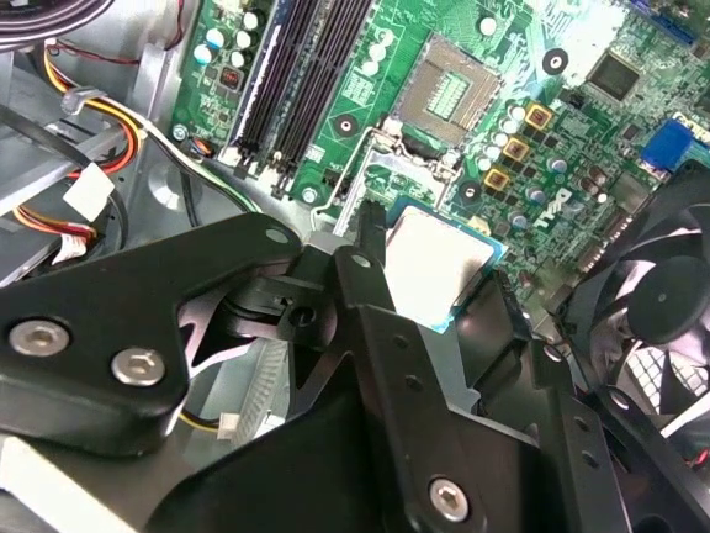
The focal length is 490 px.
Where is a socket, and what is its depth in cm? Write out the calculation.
Location: (449, 85)
Edge pixels: (412, 73), (483, 111)
Size in pixels = √((483 - 412)² + (111 - 73)²) = 81 px
Actual size ≈ 4.0 cm
Depth = focal length · actual size / size in pixels = 490 · 4.0 / 81 = 24.2 cm
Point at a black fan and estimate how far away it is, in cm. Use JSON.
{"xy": [684, 307], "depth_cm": 17.9}
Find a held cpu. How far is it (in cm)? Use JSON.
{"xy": [434, 260], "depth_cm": 14.9}
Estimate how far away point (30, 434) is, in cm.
6.0
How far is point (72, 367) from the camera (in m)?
0.060
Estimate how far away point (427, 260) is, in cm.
14.9
